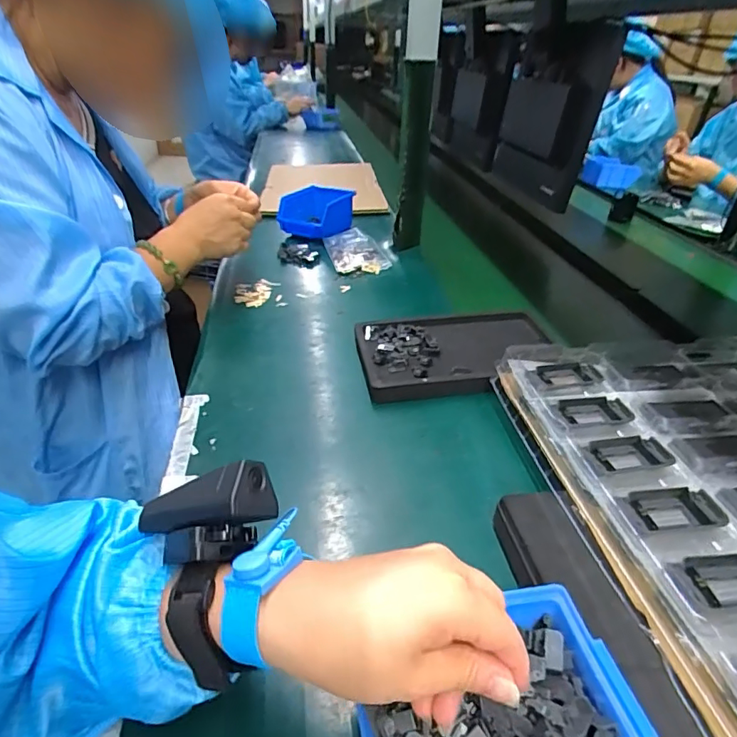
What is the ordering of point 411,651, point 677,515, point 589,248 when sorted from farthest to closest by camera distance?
point 589,248 → point 677,515 → point 411,651

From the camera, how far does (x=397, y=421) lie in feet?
1.73

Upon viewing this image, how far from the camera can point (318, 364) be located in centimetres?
62.1

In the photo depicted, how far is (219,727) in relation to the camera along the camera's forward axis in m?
0.29

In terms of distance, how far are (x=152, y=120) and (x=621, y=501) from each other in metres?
0.89

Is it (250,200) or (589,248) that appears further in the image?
(589,248)

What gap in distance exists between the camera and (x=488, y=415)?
52.5 centimetres

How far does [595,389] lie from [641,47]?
217.0 cm

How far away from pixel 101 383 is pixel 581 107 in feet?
3.31

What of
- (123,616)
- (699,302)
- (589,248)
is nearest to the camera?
(123,616)

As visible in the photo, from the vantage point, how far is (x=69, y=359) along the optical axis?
572 mm

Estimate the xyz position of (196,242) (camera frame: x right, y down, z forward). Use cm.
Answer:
(-22.5, -16.5, 66.9)

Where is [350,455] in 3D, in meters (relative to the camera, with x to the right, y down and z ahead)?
(-0.017, 0.085, 0.483)

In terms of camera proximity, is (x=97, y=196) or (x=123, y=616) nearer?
(x=123, y=616)

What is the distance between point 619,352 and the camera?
0.53 metres

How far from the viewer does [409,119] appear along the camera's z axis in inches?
33.95

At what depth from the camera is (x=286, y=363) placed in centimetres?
61.6

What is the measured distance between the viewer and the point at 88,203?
0.62 metres

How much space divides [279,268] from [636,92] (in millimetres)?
2026

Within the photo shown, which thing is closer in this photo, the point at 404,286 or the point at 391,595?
the point at 391,595

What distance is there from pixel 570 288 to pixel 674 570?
0.86 meters

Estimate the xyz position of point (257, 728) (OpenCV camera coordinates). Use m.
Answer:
(-0.066, 0.214, 0.289)

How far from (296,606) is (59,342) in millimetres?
473
